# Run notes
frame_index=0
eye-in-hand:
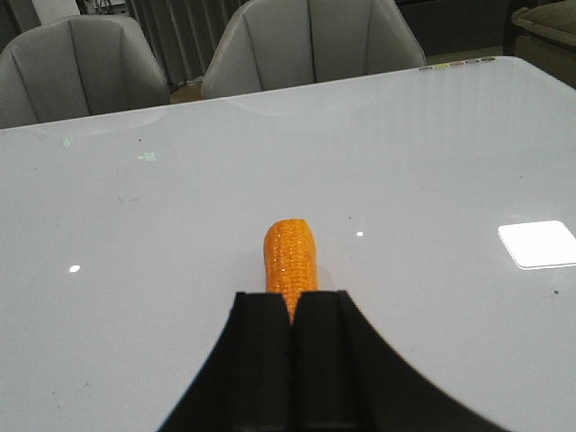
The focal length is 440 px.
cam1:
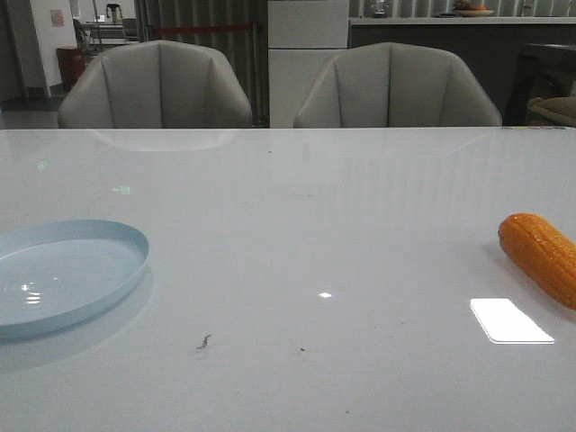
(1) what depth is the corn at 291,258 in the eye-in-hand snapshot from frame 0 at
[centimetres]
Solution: ~33.5 cm
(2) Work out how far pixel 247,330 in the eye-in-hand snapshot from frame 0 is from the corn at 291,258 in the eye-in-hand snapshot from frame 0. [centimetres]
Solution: ~23.6 cm
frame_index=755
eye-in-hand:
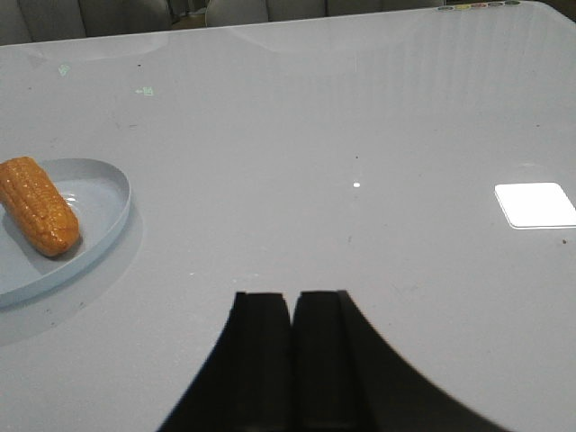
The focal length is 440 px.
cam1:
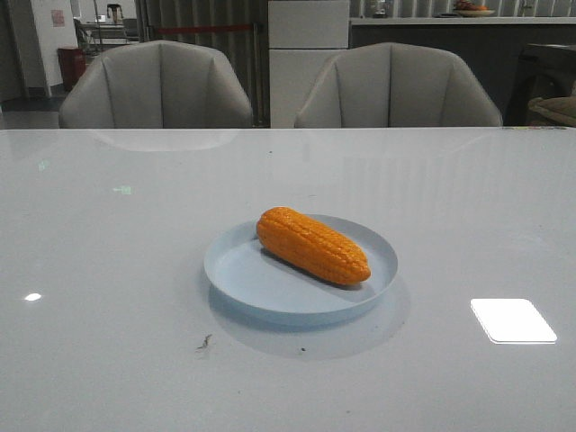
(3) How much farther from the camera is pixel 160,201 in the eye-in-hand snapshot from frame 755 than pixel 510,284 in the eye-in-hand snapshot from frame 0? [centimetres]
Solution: 6.8 cm
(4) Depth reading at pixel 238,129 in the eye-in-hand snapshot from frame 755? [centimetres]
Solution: ~50.7 cm
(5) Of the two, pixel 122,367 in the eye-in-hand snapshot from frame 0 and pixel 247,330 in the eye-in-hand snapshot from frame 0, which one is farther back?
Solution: Pixel 122,367 in the eye-in-hand snapshot from frame 0
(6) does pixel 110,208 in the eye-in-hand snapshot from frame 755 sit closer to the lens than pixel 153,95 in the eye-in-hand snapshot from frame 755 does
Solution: Yes
